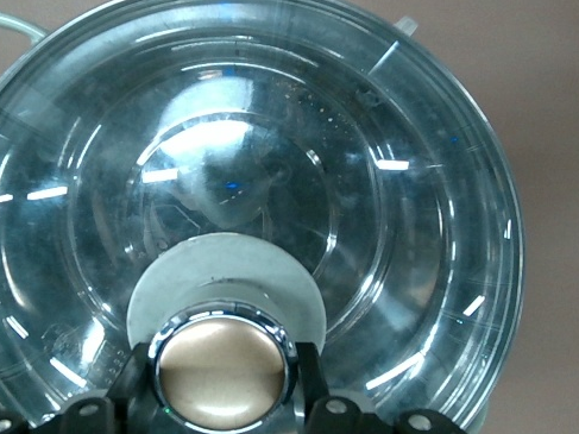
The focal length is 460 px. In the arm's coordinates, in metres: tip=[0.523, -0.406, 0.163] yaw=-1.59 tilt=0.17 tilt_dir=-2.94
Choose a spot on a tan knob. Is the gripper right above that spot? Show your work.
Tan knob: at (222, 378)
Going straight down, the gripper lands at: (224, 367)
Gap right in the picture ≈ 0.000 m
Gap up in the picture ≈ 0.012 m, after correcting for the viewing angle (in raw pixels, the point is below the landing spot)
Picture right, in the arm's axes = (cos(yaw), sin(yaw)) = (cos(-1.59), sin(-1.59)) = (-0.019, -1.000)
Picture up, in the arm's axes = (-sin(yaw), cos(yaw)) = (1.000, -0.019)
Move = gap right × picture right + gap up × picture up = 0.000 × (-0.019, -1.000) + 0.012 × (1.000, -0.019) = (0.012, 0.000) m
New position = tip + move = (0.523, -0.406) + (0.012, 0.000) = (0.535, -0.406) m
Length of the move = √(0.012² + 0.000²) = 0.012 m
Lined up (within 0.02 m)? 0.012 < 0.02, so yes
